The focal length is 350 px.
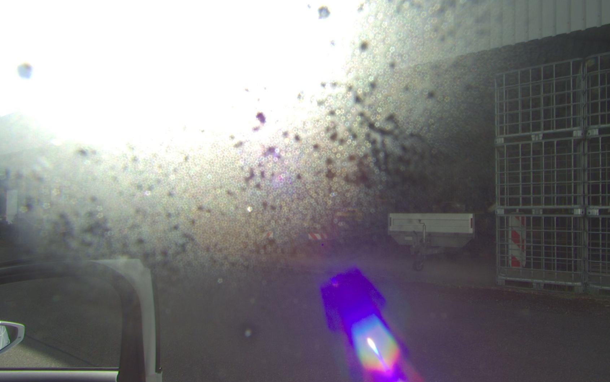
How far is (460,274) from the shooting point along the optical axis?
7030 millimetres

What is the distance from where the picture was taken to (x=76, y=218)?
52.6 ft

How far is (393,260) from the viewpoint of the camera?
8.94 meters

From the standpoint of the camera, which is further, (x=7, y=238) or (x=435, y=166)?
(x=435, y=166)

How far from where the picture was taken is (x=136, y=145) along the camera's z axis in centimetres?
2114

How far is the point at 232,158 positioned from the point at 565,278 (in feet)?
67.6

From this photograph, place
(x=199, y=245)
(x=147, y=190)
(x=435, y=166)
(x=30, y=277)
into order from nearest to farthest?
(x=30, y=277), (x=199, y=245), (x=435, y=166), (x=147, y=190)

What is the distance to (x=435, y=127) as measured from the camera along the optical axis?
15743 mm

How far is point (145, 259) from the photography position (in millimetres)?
9620

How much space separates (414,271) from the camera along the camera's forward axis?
7.37 metres

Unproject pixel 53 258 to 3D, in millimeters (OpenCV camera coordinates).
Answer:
(-7169, 1849, 9955)

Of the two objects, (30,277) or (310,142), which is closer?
(30,277)

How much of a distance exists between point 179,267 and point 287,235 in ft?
8.79

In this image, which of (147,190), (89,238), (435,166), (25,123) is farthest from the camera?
(147,190)

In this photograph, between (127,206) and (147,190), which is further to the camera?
(147,190)

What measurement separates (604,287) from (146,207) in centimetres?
1910

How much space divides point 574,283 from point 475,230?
2246 millimetres

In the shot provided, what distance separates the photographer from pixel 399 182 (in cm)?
2141

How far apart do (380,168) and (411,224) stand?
14.0 meters

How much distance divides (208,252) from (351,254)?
167 inches

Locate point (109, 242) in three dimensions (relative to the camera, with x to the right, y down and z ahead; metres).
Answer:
(-7.81, 1.97, 14.02)

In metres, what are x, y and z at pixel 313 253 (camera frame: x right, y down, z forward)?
(0.26, 1.75, 10.32)

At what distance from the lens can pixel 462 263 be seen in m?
8.25
